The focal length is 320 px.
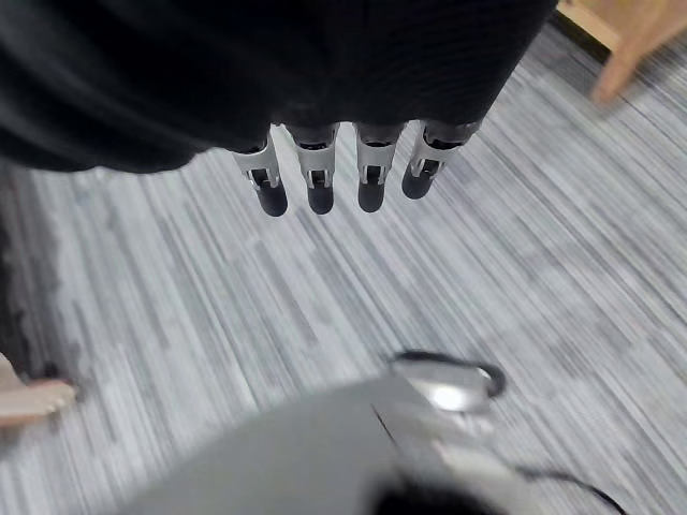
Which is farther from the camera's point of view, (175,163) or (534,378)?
(534,378)

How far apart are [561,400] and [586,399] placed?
38 mm

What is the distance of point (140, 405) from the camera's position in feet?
2.378

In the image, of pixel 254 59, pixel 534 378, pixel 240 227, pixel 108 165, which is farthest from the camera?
pixel 240 227

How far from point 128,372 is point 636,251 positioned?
1.048 metres

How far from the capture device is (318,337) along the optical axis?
64.4 centimetres

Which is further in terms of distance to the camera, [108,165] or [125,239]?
[125,239]

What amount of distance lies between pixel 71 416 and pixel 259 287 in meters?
0.585

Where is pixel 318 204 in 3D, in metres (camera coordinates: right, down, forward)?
(-0.010, -0.041, 0.200)

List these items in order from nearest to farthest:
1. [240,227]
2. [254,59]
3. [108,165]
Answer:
[254,59] < [108,165] < [240,227]

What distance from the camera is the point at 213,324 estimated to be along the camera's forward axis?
71.7cm

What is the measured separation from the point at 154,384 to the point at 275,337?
1.017ft

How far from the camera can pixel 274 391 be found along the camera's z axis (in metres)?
0.641

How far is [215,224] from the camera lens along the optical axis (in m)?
0.777

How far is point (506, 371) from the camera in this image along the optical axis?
0.550m

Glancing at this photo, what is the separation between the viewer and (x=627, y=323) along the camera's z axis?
52.8 cm

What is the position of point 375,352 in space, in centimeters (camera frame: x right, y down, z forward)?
(7.6, 15.4, 60.7)

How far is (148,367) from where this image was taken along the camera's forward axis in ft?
2.437

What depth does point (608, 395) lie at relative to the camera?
1.689ft

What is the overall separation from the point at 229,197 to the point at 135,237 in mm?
291

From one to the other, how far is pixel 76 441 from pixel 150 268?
0.443m

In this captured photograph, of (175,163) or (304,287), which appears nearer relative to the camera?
(175,163)

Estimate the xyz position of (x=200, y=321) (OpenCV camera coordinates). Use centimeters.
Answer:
(-30.2, 11.5, 72.9)
